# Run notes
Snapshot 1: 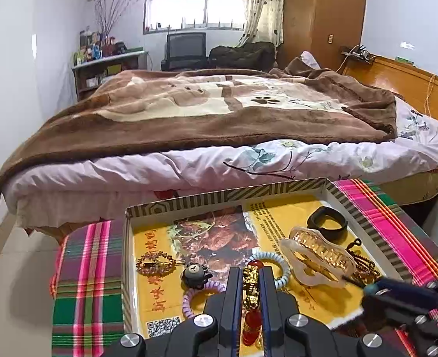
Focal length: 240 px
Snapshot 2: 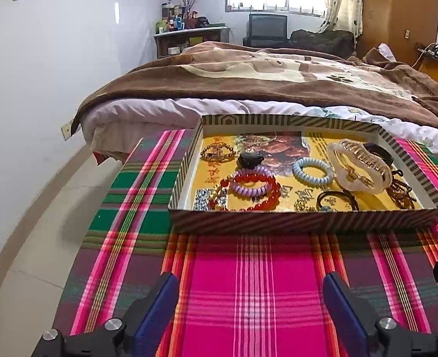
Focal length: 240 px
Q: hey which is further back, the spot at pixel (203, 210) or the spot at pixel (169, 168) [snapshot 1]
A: The spot at pixel (169, 168).
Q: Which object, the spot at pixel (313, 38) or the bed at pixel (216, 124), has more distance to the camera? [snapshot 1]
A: The spot at pixel (313, 38).
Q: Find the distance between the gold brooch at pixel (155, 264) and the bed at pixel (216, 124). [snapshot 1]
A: Approx. 58.3 centimeters.
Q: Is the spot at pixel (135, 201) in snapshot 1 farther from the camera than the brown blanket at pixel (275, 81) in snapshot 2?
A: No.
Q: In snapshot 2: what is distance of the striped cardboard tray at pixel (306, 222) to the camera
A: Approx. 21.3 centimeters.
